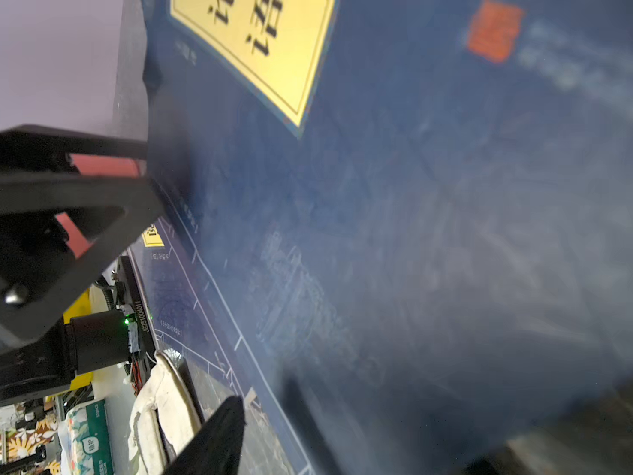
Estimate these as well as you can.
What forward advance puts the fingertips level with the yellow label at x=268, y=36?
5.1 centimetres
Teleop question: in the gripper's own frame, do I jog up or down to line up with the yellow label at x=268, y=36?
up
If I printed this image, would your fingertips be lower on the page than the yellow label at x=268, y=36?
yes
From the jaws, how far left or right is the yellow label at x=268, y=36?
left: 1.8 centimetres
